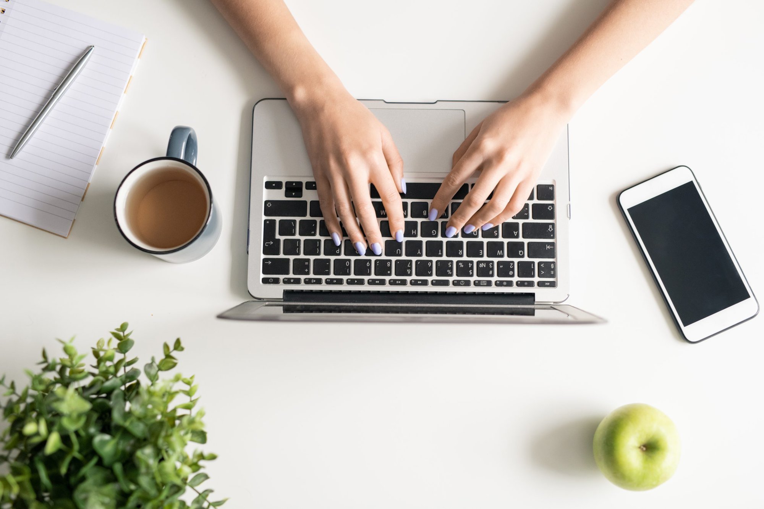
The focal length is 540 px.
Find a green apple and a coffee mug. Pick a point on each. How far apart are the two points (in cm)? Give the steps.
Green apple: pixel (637, 447), depth ≈ 48.4 cm
Coffee mug: pixel (169, 203), depth ≈ 48.9 cm
Offset in the image plane ≈ 47.3 cm
Depth offset = 48.9 - 48.4 = 0.5 cm
Total distance = sqrt(offset in the image plane^2 + depth offset^2) = sqrt(47.3^2 + 0.5^2) = 47.3 cm
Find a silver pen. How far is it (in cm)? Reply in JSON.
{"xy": [53, 99], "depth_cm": 51.6}
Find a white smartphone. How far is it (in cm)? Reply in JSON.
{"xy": [688, 255], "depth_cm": 52.4}
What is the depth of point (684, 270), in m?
0.523
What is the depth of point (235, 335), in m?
0.519
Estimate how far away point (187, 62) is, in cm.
53.6
